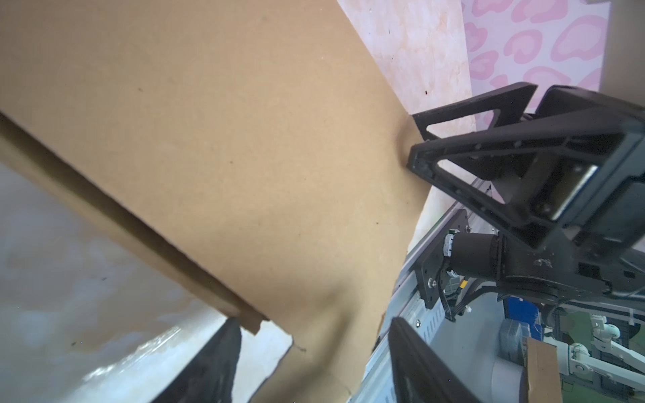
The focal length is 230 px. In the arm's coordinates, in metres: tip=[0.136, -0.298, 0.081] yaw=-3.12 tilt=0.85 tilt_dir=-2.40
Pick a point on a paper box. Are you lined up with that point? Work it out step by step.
Paper box: pixel (226, 158)
Where the gripper would land if lowered straight down: (306, 328)
Offset right in the picture ~ -0.033 m
Offset up in the picture ~ 0.065 m
Picture right, in the arm's axes = (cos(yaw), sin(yaw)) = (cos(-3.12), sin(-3.12)) = (-1.000, -0.022)
Picture up, in the arm's axes = (-sin(yaw), cos(yaw)) = (0.022, -1.000)
Move = offset right * picture right + offset up * picture up = -0.033 * (-1.000, -0.022) + 0.065 * (0.022, -1.000) = (0.034, -0.064) m
Goal = tip + move = (0.136, -0.298) + (0.034, -0.064) = (0.170, -0.362) m
Distance to move = sqrt(0.034**2 + (-0.064)**2) = 0.072 m
Lined up (within 0.02 m)? 0.072 >= 0.02, so no
